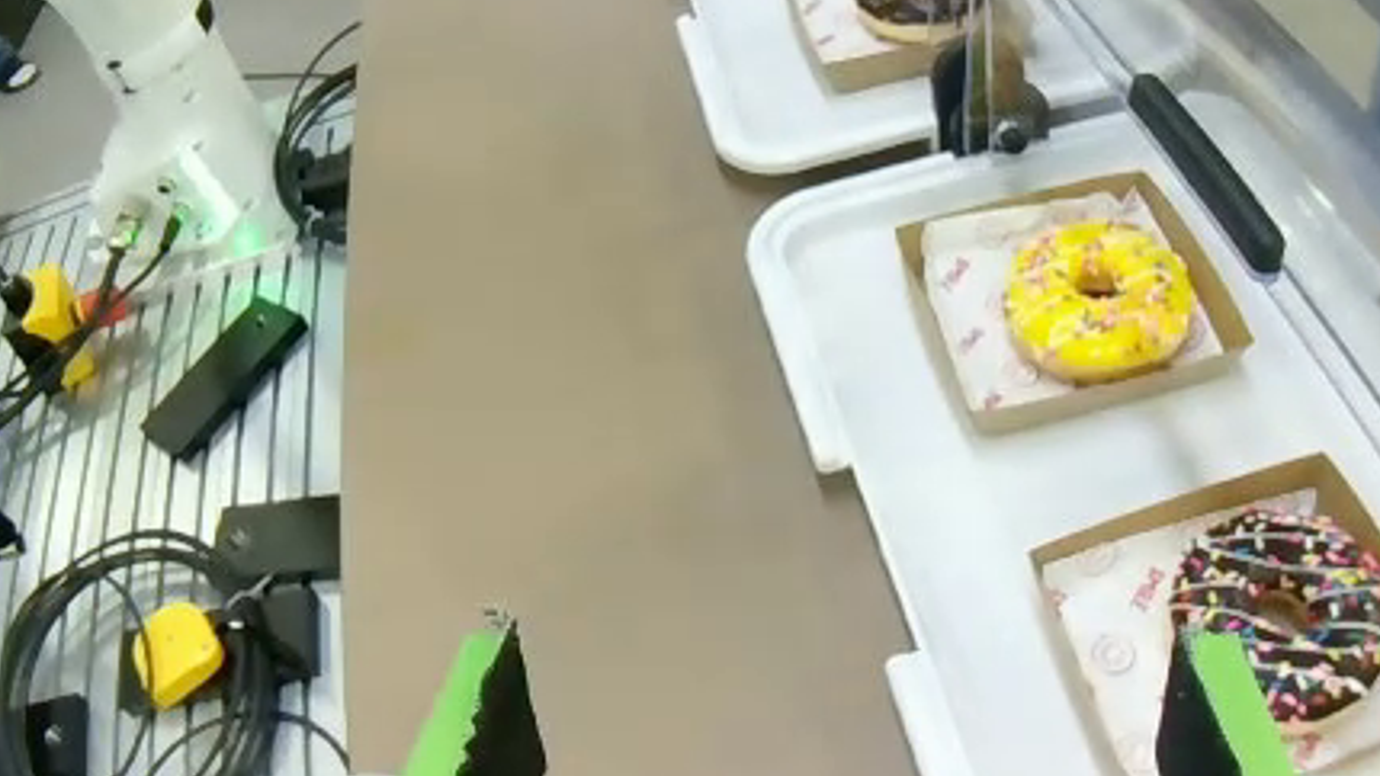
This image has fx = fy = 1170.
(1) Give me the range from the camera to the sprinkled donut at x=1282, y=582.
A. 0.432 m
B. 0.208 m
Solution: A
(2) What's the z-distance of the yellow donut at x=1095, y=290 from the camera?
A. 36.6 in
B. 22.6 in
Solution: B
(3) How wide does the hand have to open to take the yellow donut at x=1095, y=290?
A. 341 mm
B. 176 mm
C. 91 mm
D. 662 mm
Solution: C
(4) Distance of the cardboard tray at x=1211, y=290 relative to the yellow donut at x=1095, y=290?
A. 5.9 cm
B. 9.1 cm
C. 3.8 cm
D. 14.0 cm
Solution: A
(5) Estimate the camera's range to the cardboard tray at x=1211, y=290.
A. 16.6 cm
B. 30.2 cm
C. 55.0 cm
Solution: C
